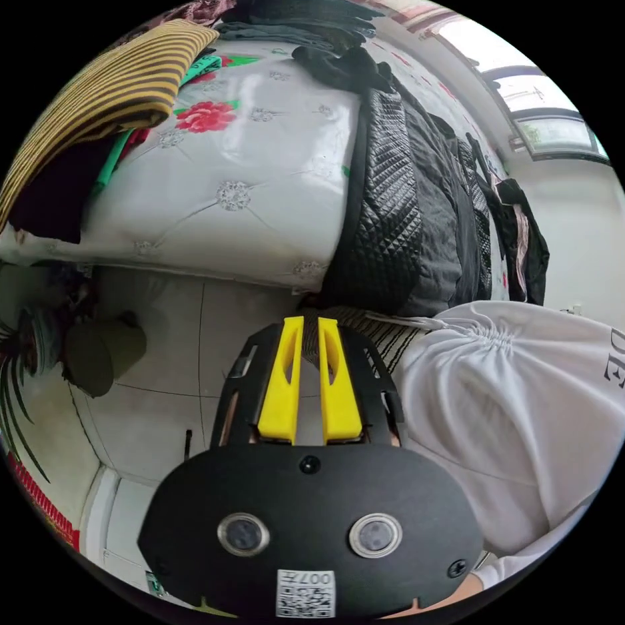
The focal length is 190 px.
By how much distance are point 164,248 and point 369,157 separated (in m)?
0.285

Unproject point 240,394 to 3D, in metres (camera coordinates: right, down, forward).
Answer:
(-0.030, 0.034, 0.070)

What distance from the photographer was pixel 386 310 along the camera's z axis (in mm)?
286

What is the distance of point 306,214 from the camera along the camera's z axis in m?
0.186

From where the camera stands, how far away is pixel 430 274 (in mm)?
272

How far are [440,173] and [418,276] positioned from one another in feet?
0.985

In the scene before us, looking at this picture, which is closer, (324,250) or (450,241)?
(324,250)

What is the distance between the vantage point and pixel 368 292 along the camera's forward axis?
0.806ft

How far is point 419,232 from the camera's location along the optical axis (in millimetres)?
240

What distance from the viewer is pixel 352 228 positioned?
8.01 inches

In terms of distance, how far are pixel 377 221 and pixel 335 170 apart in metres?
0.086

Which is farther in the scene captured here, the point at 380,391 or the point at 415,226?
the point at 415,226

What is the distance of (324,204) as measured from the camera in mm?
193

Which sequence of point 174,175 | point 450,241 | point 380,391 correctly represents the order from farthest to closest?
point 450,241
point 174,175
point 380,391

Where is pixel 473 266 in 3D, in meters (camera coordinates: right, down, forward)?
(0.389, -0.116, 0.346)

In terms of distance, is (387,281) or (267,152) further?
(387,281)

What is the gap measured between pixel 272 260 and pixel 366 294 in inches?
5.09

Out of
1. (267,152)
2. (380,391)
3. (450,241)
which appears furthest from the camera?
(450,241)

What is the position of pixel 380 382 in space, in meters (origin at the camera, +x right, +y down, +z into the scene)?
(0.030, 0.031, 0.076)

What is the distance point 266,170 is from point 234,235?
0.265ft

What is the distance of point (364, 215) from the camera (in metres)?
0.205

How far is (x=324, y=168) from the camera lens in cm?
19.2

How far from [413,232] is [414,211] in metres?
0.041
